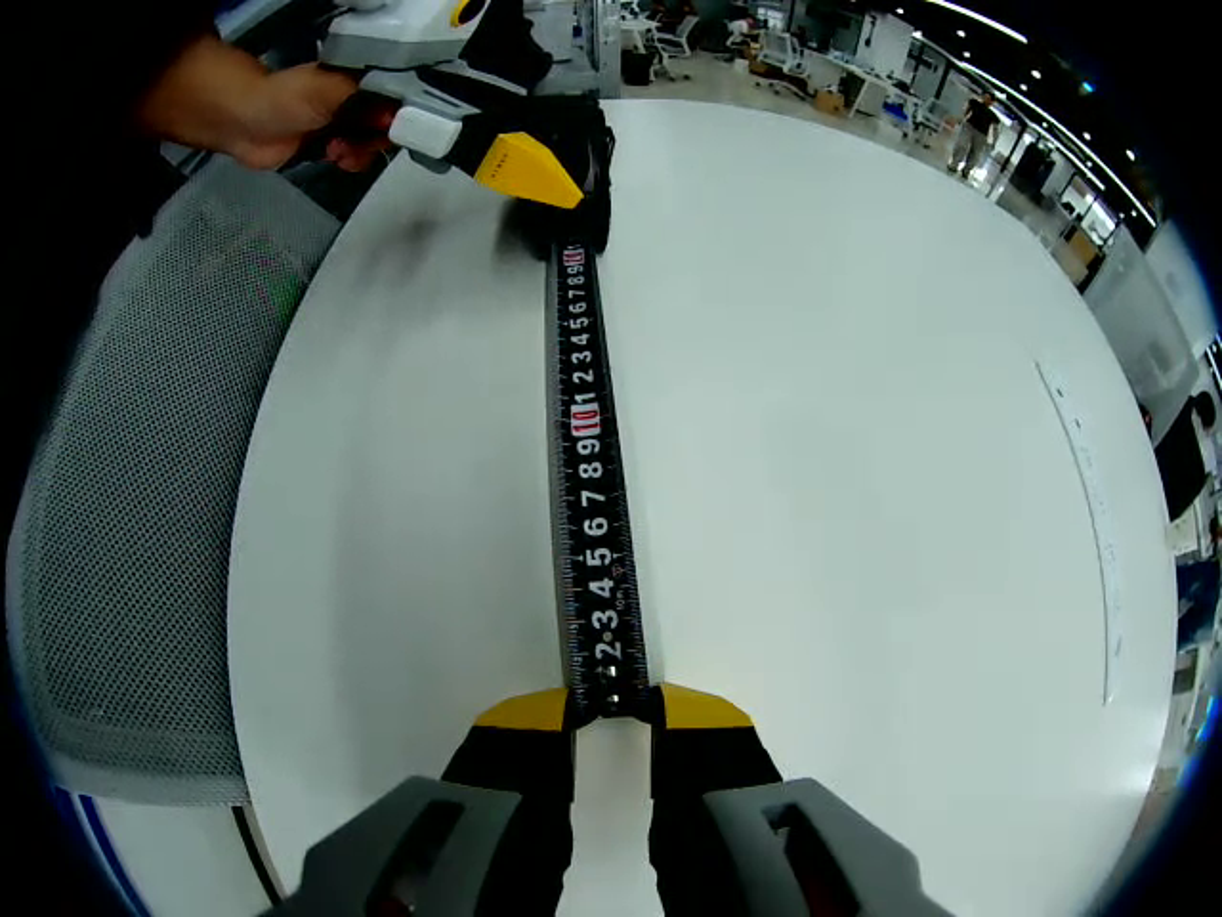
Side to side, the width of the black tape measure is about 0.023m.
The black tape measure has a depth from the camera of 0.120m.
